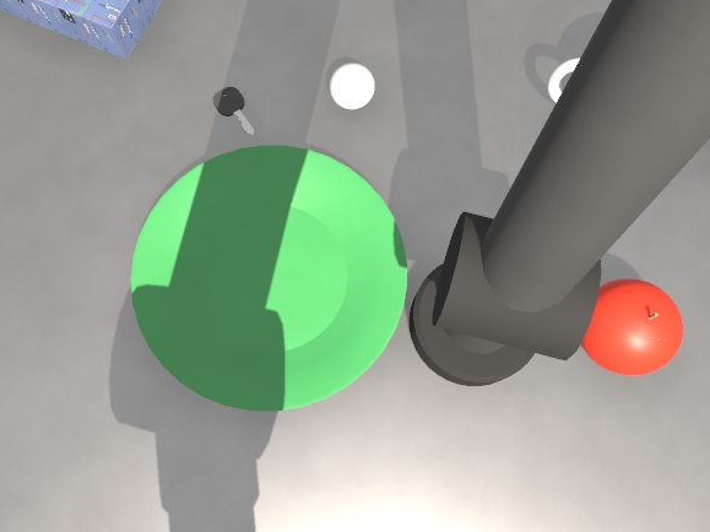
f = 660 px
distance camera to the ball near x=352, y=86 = 55.8 centimetres
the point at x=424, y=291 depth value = 51.3 centimetres
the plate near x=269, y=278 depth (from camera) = 54.2 centimetres
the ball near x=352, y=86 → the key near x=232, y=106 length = 11.1 centimetres
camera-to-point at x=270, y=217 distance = 55.7 centimetres
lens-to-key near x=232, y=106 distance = 58.5 centimetres
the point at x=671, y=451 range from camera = 52.3 centimetres
